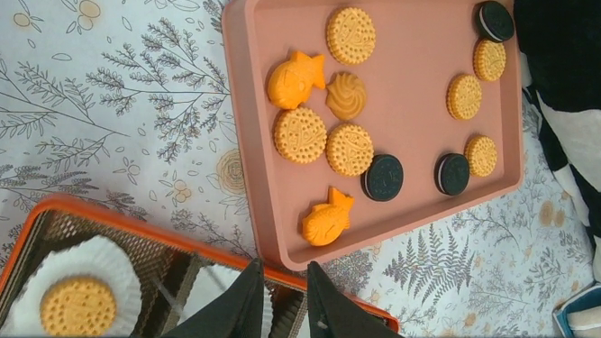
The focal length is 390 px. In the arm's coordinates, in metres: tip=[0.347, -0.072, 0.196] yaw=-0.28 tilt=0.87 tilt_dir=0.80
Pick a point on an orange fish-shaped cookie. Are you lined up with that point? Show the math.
Orange fish-shaped cookie: at (299, 75)
Going straight down, the gripper lands at: (174, 212)
Offset right in the picture ≈ 0.096 m
Offset up in the picture ≈ 0.111 m
Picture right, in the arm's axes = (cos(yaw), sin(yaw)) = (cos(-0.28), sin(-0.28)) = (0.961, -0.276)
Picture up, in the arm's axes = (-sin(yaw), cos(yaw)) = (0.276, 0.961)
Move = offset right * picture right + offset up * picture up = 0.096 * (0.961, -0.276) + 0.111 * (0.276, 0.961) = (0.123, 0.080) m
Target = tip + move = (0.347, -0.072) + (0.123, 0.080) = (0.470, 0.008) m
Distance to move = sqrt(0.123^2 + 0.080^2) = 0.147 m
Lined up (within 0.02 m)? 0.147 >= 0.02, so no
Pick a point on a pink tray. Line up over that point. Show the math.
Pink tray: at (272, 23)
Going straight down, the gripper lands at: (174, 212)
Offset right in the picture ≈ 0.079 m
Offset up in the picture ≈ 0.153 m
Picture right, in the arm's axes = (cos(yaw), sin(yaw)) = (cos(-0.28), sin(-0.28)) = (0.961, -0.276)
Picture up, in the arm's axes = (-sin(yaw), cos(yaw)) = (0.276, 0.961)
Move = offset right * picture right + offset up * picture up = 0.079 * (0.961, -0.276) + 0.153 * (0.276, 0.961) = (0.118, 0.125) m
Target = tip + move = (0.347, -0.072) + (0.118, 0.125) = (0.465, 0.053) m
Distance to move = sqrt(0.118^2 + 0.125^2) = 0.172 m
Lined up to begin with (within 0.02 m)? 0.172 >= 0.02, so no
